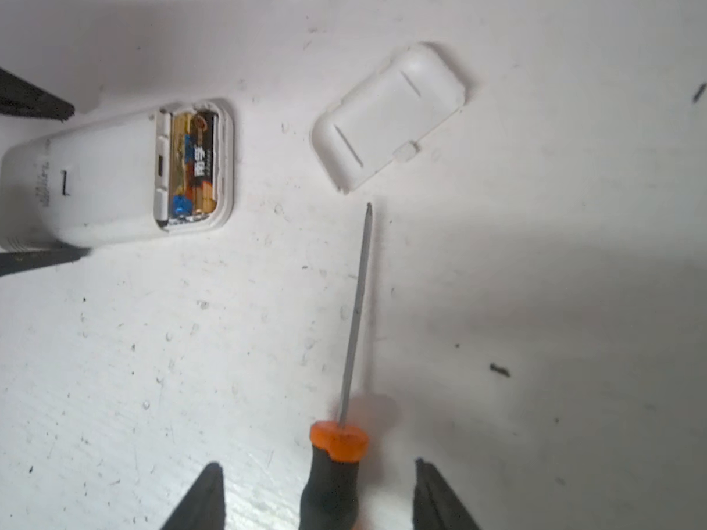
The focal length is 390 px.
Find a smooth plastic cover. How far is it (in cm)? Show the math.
Position in the image: (389, 115)
Edges: (359, 83), (415, 151)
Apparent size = √((415 - 359)² + (151 - 83)²) = 88 px
True size ≈ 3.5 cm
Depth = focal length · true size / apparent size = 390 · 3.5 / 88 = 15.5 cm
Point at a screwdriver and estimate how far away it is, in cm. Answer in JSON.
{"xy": [328, 519], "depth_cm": 12.0}
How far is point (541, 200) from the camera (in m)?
0.129
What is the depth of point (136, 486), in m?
0.164
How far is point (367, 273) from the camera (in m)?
0.144
